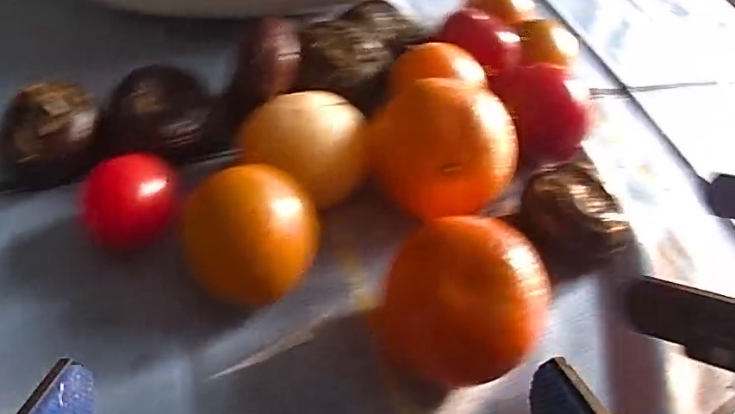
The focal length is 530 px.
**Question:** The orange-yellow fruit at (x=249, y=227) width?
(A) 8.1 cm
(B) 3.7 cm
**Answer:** B

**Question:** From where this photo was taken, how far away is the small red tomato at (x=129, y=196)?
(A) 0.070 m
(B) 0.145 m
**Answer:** B

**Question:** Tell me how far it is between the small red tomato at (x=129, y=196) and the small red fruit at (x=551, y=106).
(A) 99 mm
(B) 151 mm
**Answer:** B

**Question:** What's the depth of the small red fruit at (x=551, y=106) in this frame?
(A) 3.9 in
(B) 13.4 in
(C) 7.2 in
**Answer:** C

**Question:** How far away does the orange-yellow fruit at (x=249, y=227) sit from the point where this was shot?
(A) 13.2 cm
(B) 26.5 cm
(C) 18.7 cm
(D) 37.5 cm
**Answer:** A

